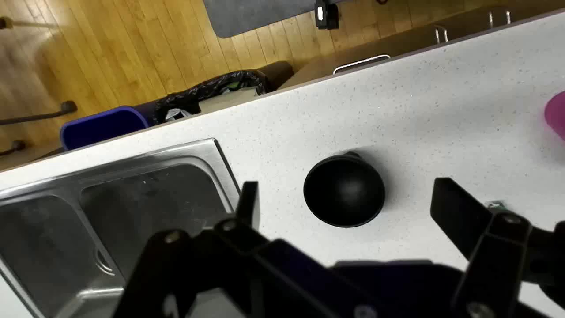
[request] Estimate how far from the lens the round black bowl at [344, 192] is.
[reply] 0.542 m
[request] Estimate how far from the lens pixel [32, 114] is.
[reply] 1.906 m
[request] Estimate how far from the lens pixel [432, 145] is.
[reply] 0.495 m
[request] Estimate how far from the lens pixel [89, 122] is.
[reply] 1.127 m
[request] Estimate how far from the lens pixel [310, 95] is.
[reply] 0.513 m
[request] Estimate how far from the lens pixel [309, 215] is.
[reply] 0.596 m
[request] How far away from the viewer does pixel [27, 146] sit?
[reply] 1.999 m
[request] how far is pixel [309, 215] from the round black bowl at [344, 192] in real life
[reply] 0.090 m
